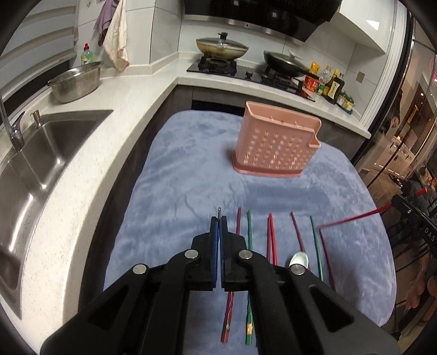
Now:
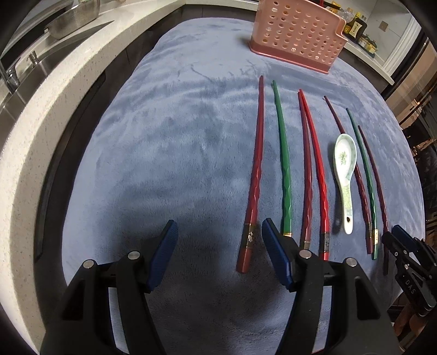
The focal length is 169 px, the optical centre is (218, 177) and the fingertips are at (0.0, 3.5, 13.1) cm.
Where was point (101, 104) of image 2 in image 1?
[112, 222]
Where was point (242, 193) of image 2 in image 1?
[223, 303]
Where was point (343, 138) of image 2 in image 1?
[297, 255]
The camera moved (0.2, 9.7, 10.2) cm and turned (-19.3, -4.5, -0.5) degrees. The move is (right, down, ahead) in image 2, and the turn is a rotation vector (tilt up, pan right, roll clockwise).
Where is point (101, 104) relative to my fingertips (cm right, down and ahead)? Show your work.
Same point in image 1: (112, 222)
Lens distortion: too large to triangulate
Estimated depth ≈ 20.6 cm
Right of the camera ≈ -19.2 cm
Down from the camera ≈ -11.8 cm
From the fingertips = (right, down, depth) − fingertips = (-19.2, -11.8, 20.6) − (0.0, 3.5, 13.1) = (-19.2, -15.3, 7.5) cm
Between the fingers? no
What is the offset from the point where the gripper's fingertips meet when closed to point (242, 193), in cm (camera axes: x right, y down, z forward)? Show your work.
Same point in image 1: (223, 303)
Lens distortion: too large to triangulate
Estimated depth ≈ 13.9 cm
Right of the camera = (x − centre x) × depth / focal length = (242 − 218) × 13.9 / 169 = 2.0 cm
Down from the camera = (y − centre y) × depth / focal length = (193 − 177) × 13.9 / 169 = 1.3 cm
From the fingertips = (right, down, depth) − fingertips = (2.0, 1.3, 13.9) − (0.0, 3.5, 13.1) = (2.0, -2.2, 0.8) cm
Between the fingers? no
